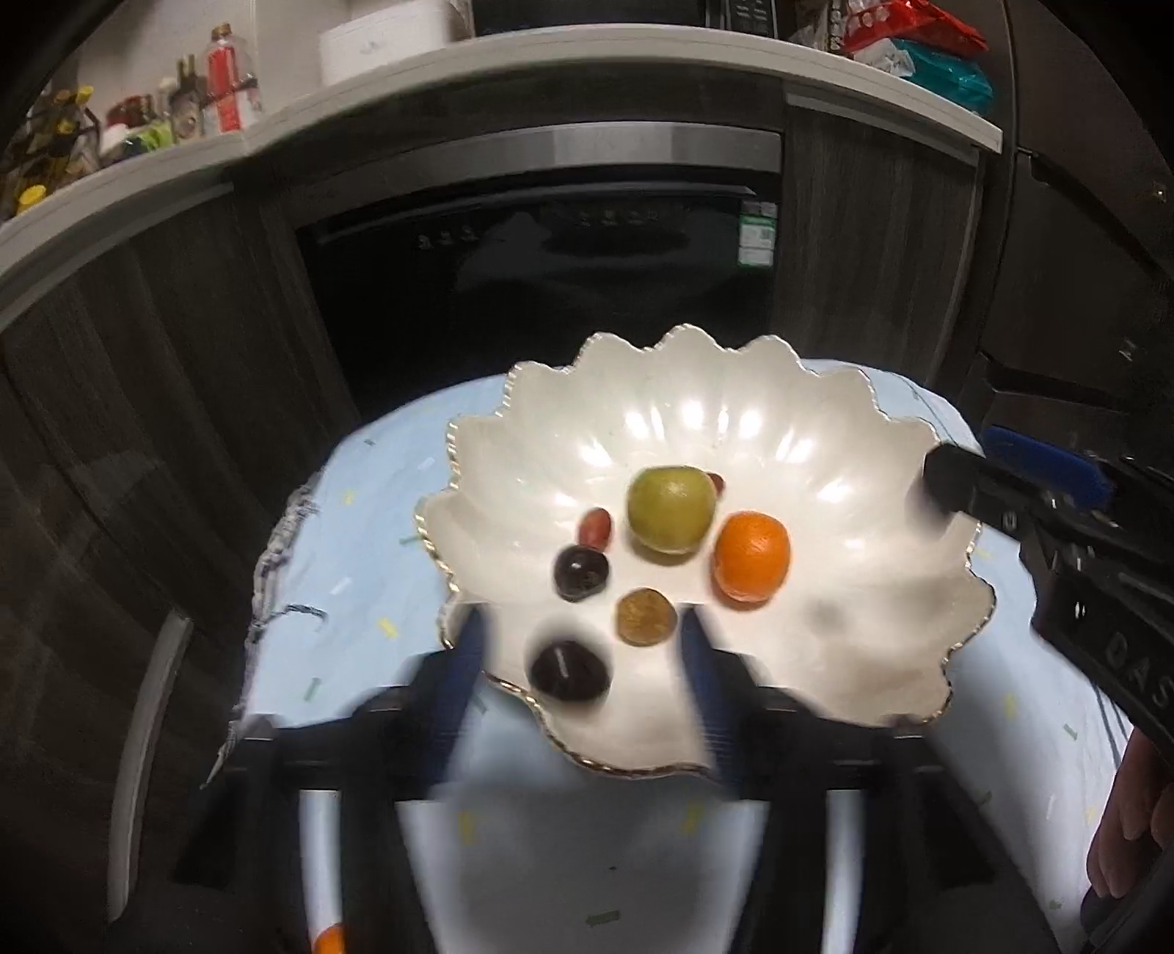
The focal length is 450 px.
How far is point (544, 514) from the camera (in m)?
0.253
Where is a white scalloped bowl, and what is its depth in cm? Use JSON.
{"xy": [878, 597], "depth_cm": 19.2}
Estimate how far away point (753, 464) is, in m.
0.276
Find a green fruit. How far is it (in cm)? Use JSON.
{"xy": [670, 501], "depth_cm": 21.0}
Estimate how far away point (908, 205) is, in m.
0.360
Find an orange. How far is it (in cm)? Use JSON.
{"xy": [752, 551], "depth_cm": 19.0}
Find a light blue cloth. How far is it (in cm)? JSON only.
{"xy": [532, 849], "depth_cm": 14.3}
